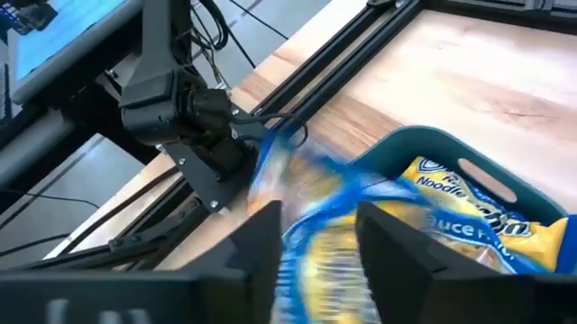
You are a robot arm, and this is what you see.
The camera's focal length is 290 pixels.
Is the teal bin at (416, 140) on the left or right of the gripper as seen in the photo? right
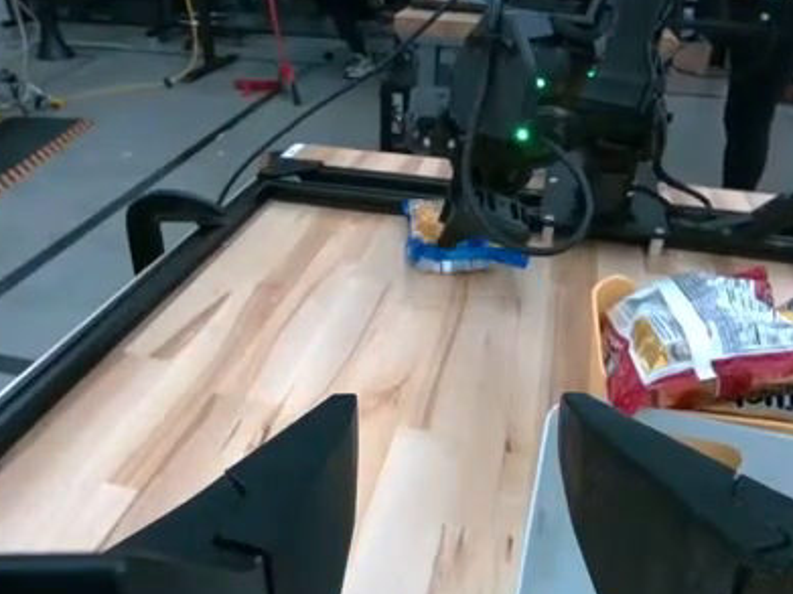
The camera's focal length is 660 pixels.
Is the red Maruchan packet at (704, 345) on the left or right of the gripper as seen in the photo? right
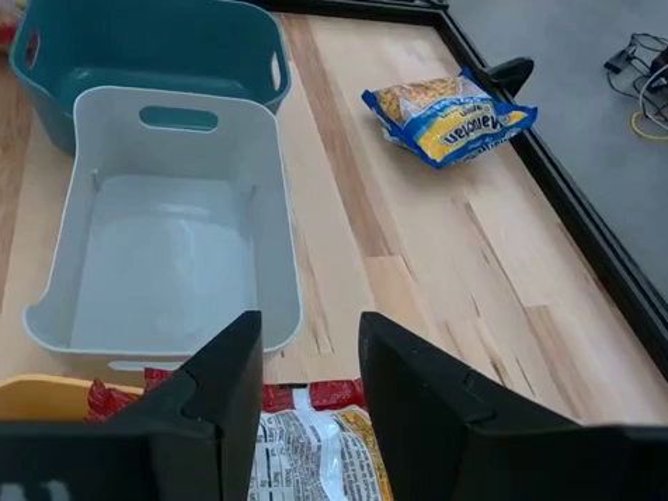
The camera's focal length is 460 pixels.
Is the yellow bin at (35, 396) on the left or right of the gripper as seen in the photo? left
